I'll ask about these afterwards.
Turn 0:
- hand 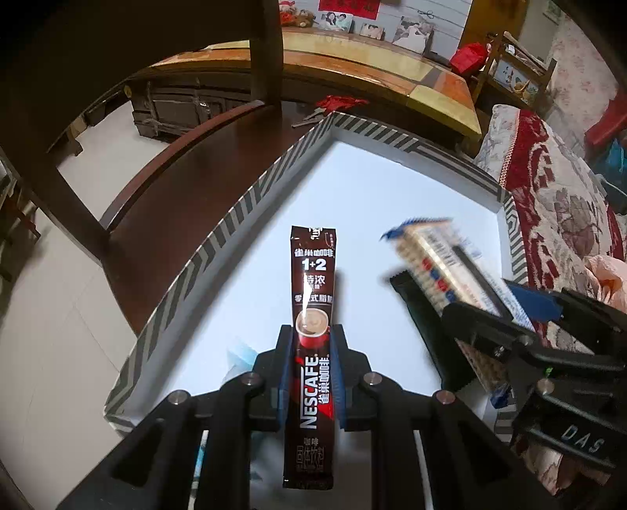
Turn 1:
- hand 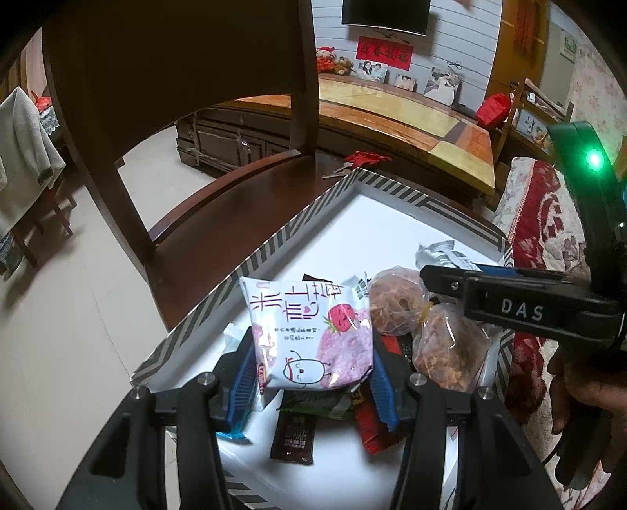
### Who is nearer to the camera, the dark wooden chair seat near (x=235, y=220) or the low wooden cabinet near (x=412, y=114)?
The dark wooden chair seat.

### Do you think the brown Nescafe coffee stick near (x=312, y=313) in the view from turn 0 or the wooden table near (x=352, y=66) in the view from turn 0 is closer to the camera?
The brown Nescafe coffee stick.

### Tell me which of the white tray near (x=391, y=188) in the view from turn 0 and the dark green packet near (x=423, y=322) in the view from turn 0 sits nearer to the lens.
The dark green packet.

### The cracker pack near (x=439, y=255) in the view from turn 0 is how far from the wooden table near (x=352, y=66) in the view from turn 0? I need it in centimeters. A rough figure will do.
Approx. 54 cm.

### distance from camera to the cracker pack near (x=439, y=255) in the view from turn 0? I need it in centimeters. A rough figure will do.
Approx. 11 cm.

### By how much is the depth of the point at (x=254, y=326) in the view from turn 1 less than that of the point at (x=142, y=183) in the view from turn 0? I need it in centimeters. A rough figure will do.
10 cm.

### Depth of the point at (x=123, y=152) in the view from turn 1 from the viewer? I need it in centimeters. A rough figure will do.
Approx. 16 cm.

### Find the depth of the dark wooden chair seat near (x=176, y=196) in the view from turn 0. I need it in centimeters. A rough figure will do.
Approx. 20 cm.

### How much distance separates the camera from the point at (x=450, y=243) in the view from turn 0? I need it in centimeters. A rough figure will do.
Approx. 12 cm.

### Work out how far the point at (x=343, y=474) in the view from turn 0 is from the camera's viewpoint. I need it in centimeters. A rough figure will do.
Approx. 10 cm.

